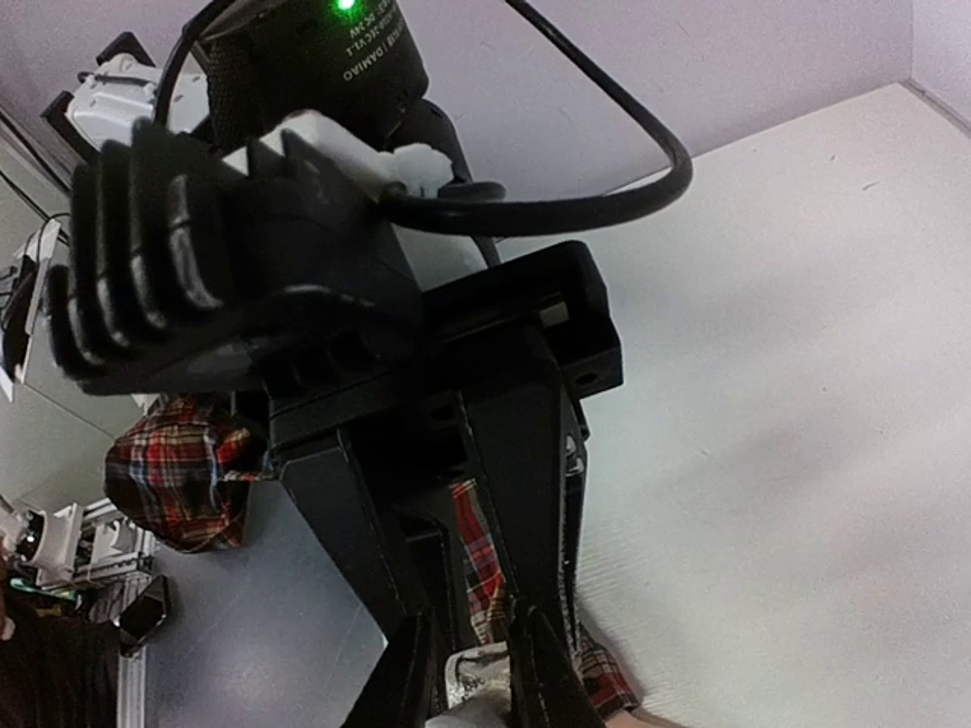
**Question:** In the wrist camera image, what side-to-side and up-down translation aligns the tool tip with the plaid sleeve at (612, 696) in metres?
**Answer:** 0.089 m right; 0.238 m down

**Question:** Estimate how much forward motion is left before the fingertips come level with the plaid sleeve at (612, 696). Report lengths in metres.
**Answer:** 0.101 m

